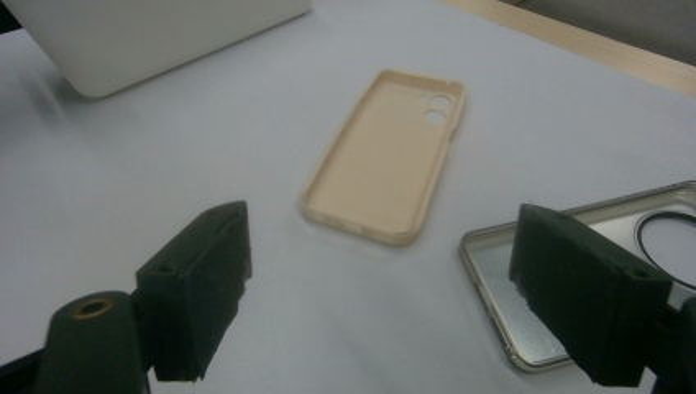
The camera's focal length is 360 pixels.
[INFO] pixel (73, 158) camera depth: 28.1 cm
[INFO] pixel (209, 158) camera depth: 27.6 cm
[INFO] pixel (642, 311) camera depth: 6.5 cm
[INFO] pixel (627, 123) camera depth: 27.7 cm
[INFO] pixel (455, 87) camera depth: 30.9 cm
[INFO] pixel (622, 274) camera depth: 6.5 cm
[INFO] pixel (209, 158)–pixel (151, 337) distance: 22.8 cm
[INFO] pixel (151, 337) depth estimate: 6.6 cm
